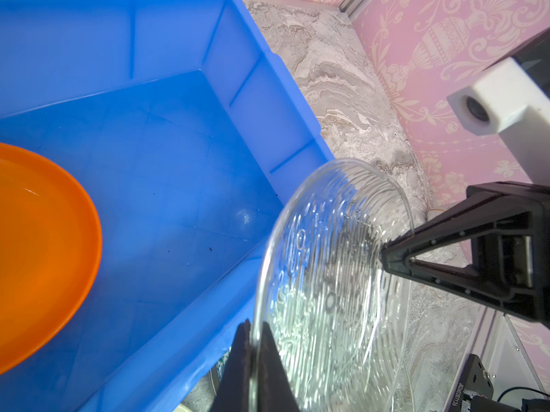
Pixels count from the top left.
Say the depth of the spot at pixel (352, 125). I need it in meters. It's about 0.459 m away.
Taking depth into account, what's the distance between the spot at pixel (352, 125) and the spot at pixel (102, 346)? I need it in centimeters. I get 47.4 cm.
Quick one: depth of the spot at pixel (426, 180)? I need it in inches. About 22.4 in.
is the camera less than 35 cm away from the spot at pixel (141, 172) Yep
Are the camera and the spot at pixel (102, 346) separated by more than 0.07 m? Yep
